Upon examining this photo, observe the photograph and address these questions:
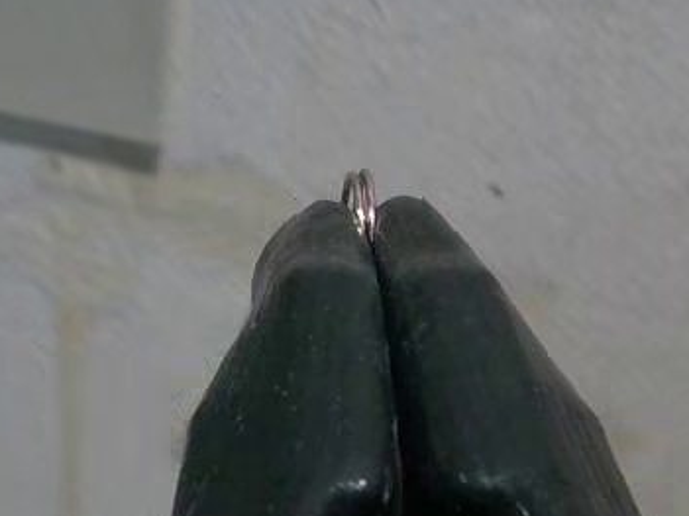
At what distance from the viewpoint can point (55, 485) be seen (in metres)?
0.314

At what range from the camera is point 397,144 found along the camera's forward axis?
9.11 inches

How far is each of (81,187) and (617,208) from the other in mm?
165

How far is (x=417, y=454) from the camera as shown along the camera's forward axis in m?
0.064

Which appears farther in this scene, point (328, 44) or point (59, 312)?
point (59, 312)

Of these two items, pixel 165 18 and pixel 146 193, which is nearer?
pixel 165 18

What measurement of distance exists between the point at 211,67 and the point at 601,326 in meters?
0.140

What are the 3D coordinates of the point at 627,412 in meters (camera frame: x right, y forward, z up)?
(0.087, 0.256, -0.047)

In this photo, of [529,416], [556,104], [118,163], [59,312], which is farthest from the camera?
[59,312]

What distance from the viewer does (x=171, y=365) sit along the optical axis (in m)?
0.279

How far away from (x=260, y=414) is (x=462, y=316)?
2.0 centimetres

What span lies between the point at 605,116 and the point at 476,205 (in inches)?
1.70

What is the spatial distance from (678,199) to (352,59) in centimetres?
9.8

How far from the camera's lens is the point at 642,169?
22.3 centimetres

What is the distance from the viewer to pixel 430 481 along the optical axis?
62mm

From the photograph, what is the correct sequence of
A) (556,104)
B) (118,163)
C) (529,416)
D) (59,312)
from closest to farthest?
(529,416) < (556,104) < (118,163) < (59,312)

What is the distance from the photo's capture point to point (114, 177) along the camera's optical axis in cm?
25.1

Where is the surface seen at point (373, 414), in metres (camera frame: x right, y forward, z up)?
(0.002, 0.063, -0.012)

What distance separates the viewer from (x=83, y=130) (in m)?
0.246

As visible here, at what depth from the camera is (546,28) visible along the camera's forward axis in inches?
8.32

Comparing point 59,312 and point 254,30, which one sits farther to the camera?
point 59,312

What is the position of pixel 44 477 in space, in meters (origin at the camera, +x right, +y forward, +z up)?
(-0.118, 0.313, -0.086)
